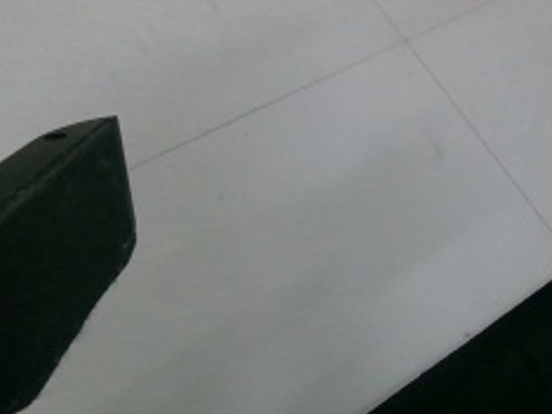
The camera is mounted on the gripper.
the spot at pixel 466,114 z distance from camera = 19.0 cm
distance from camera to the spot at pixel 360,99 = 19.1 cm
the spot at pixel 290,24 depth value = 20.3 cm
